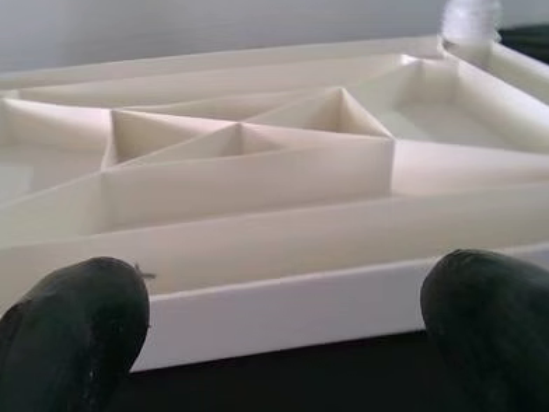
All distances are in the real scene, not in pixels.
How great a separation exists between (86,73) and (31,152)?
0.286ft

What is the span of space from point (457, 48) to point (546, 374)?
46.7 cm

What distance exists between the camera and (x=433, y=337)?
0.331 ft

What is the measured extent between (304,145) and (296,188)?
0.104 feet

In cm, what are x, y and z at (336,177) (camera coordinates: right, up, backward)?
(3.4, 1.5, -32.3)

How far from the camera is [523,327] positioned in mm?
72

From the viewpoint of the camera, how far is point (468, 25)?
19.33 inches

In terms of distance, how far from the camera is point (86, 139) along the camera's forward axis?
1.212 feet

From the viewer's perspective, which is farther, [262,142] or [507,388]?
[262,142]

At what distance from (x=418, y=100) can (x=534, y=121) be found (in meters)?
0.11

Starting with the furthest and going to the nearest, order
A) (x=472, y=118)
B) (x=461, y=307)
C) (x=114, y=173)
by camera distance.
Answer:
(x=472, y=118), (x=114, y=173), (x=461, y=307)

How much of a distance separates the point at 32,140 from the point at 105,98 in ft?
0.19

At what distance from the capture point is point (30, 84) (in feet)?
1.40

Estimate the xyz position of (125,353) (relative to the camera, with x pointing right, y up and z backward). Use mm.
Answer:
(-24, -24, -88)

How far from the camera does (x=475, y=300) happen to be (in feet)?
0.27

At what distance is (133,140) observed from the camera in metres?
0.36

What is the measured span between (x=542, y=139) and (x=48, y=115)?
1.024 ft

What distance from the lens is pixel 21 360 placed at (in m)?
0.06

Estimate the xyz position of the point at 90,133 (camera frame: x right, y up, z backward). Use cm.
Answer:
(-11.9, 4.6, -36.8)

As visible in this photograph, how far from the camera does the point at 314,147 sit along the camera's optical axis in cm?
31.9

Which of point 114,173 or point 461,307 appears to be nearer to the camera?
point 461,307

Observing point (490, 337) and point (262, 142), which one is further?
point (262, 142)

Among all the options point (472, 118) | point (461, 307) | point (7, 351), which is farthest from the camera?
point (472, 118)
